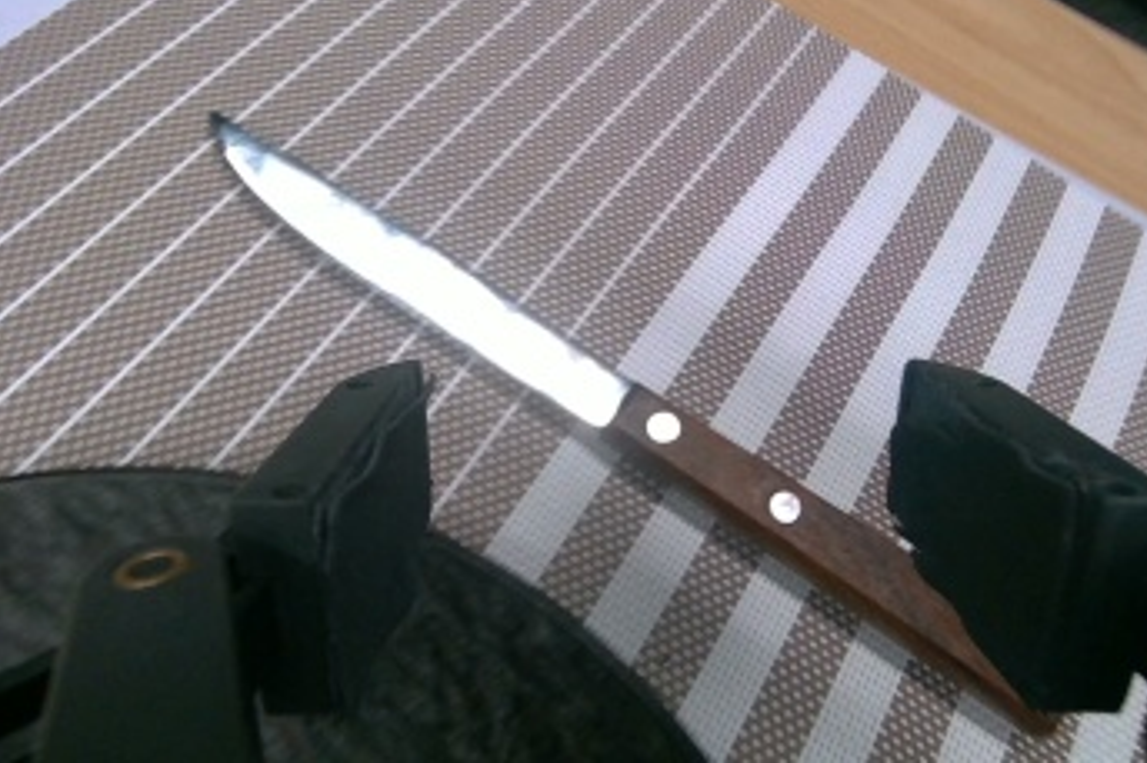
How far away does the knife @ [845, 554] sit from the point where this was shot? -> About 13.5 cm
I need the width of the shiny blade @ [408, 271]. -> About 1.3 cm
Please estimate the real-world length of the shiny blade @ [408, 271], taking its longest visible dimension. -> About 10.5 cm
How far apart, point to point, are the shiny blade @ [408, 271] and the knife @ [845, 554]? -> About 10.4 cm
Guess how far the shiny blade @ [408, 271] is from the lens. -> About 15.4 cm
